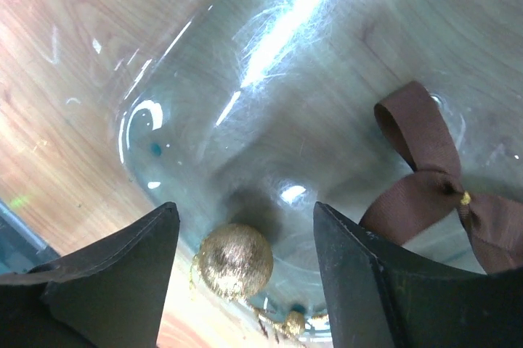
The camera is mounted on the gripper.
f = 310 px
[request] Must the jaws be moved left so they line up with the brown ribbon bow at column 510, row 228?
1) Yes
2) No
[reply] 2
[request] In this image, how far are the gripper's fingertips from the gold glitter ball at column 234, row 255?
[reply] 2.2 centimetres
